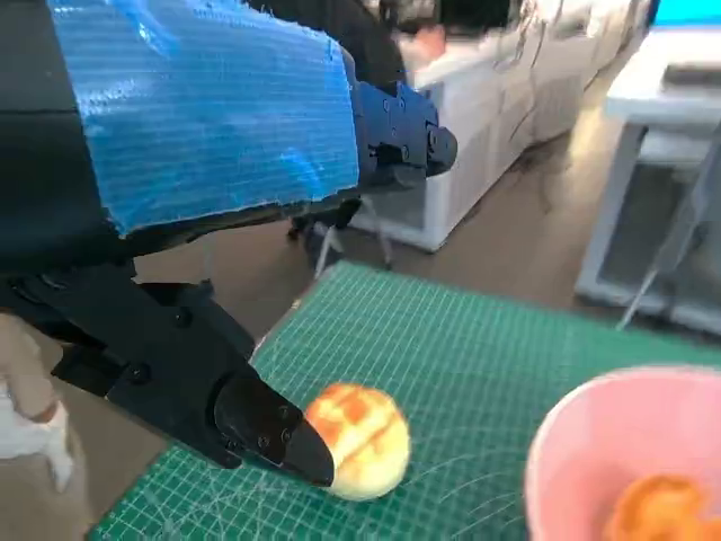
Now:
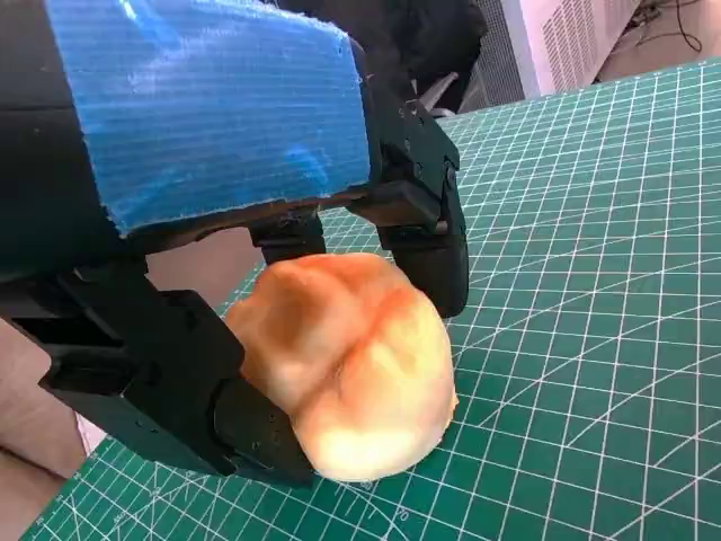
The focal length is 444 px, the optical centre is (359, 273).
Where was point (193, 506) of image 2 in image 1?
[245, 506]
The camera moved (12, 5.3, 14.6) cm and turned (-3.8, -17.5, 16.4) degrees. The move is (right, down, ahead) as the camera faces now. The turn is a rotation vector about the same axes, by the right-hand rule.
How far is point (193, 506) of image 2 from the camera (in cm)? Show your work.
Same point in image 1: (245, 506)
Lens distortion: small
With the camera's turn undone = (245, 506) rotated by (3.8, 17.5, -16.4) degrees = (446, 471)
Shift in x = 446 - 193 = 253 px
Pixels from centre = 446 - 359 = 87 px
Depth = (focal length × move right - pixels from centre × move ahead) / shift = (444 × 12 - 87 × 14.6) / 253 = (5328 - 1270.2) / 253 = 4057.8 / 253 = 16.0 cm
